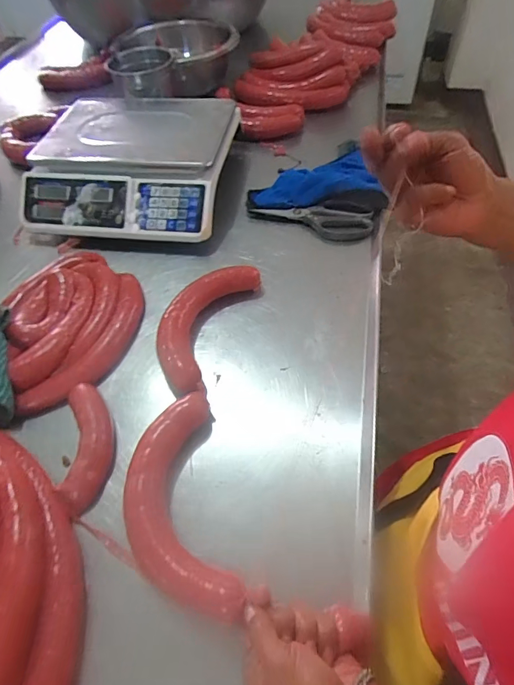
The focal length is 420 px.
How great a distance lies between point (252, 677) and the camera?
1.029ft

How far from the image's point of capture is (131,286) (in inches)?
24.86

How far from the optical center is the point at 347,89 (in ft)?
3.105

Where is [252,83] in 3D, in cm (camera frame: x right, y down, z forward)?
(-1.1, -58.7, 94.6)

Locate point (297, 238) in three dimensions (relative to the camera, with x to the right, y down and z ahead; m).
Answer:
(0.067, -0.172, 0.692)

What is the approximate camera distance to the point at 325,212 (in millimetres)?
701

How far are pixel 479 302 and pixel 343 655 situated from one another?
156.6 centimetres

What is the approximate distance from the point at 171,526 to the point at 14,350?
0.311 m

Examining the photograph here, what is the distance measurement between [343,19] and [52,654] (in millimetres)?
1494

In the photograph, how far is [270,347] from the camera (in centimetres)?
56.9

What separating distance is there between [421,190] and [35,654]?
1.673 feet

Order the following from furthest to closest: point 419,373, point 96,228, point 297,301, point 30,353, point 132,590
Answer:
point 419,373, point 96,228, point 297,301, point 30,353, point 132,590

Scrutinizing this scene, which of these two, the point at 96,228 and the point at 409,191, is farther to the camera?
the point at 96,228

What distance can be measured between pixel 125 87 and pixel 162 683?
0.923 metres

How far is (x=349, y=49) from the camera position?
1.067 m

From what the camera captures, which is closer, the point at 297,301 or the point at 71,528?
the point at 71,528

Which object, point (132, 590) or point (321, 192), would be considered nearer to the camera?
point (132, 590)

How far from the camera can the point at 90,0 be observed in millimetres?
1085

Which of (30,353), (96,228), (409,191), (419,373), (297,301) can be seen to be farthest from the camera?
(419,373)

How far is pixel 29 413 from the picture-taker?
20.11 inches

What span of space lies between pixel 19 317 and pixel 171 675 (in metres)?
0.455

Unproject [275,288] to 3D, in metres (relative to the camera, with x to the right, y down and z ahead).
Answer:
(0.028, -0.081, 0.628)

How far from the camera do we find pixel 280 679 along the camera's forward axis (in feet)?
0.956
